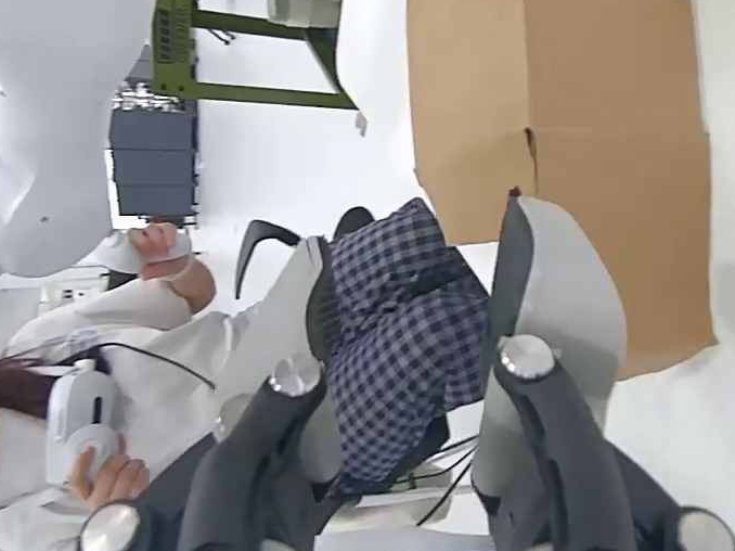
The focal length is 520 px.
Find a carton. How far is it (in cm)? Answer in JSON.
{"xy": [566, 60], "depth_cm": 16.5}
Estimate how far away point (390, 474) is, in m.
0.777
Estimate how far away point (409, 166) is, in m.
0.417
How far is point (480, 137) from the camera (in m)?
0.187
